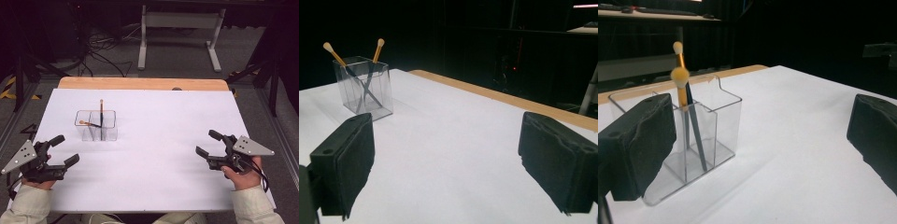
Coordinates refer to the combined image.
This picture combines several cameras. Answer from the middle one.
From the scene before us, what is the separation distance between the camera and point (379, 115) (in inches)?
15.41

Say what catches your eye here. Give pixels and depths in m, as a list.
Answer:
- holder (372, 92): 0.361 m

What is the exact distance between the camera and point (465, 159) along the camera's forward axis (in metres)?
0.29

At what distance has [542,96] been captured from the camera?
170.8cm

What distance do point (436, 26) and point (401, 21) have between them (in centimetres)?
27.1

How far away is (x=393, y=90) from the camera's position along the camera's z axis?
53.5cm

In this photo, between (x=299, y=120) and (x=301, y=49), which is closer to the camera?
(x=299, y=120)

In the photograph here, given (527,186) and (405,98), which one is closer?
(527,186)

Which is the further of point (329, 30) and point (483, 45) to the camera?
point (483, 45)

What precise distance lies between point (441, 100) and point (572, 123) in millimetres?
272

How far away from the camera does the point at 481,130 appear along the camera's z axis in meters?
0.36

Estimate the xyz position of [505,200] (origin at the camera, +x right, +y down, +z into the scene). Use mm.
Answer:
(63, 98, 230)

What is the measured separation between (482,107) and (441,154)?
0.597 ft

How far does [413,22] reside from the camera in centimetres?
147.1

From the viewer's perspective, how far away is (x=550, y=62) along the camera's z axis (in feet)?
5.18

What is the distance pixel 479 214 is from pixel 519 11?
2120mm

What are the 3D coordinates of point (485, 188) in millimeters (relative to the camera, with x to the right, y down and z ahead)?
(43, 90, 245)

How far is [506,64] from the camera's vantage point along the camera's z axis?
6.678 feet
